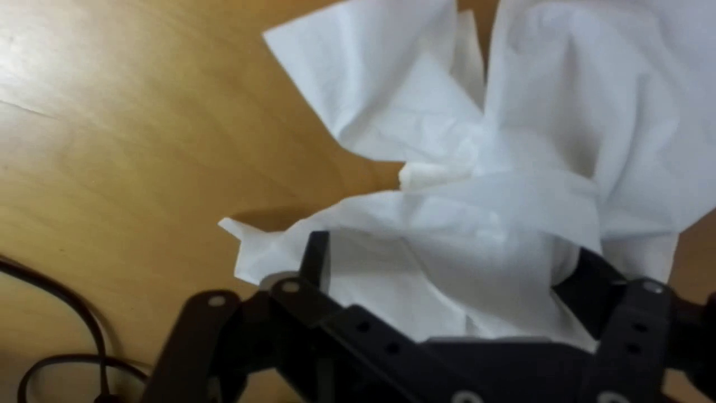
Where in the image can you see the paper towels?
(517, 195)

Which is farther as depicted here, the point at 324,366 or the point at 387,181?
the point at 387,181

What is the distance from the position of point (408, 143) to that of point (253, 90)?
0.066 m

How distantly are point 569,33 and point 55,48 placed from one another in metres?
0.191

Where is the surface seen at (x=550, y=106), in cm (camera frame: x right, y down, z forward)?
(6.9, -3.5, 14.9)

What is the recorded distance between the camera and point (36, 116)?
16.8 cm

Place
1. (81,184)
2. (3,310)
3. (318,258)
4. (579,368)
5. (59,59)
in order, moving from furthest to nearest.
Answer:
(3,310) > (81,184) > (59,59) > (318,258) > (579,368)

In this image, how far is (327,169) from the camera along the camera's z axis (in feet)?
0.582

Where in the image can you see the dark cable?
(56,287)

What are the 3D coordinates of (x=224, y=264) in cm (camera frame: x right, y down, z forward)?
(-6.5, 2.9, 19.8)

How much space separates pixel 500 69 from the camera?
14.7 cm

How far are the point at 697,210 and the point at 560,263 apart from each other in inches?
2.18

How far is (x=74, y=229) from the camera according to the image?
19.0 centimetres

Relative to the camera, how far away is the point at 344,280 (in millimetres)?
173

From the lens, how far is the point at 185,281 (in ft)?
0.662

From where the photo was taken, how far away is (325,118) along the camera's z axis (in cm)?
16.3

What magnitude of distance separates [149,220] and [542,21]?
0.182 meters

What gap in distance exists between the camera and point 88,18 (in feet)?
0.501

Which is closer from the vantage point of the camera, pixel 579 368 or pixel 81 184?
pixel 579 368
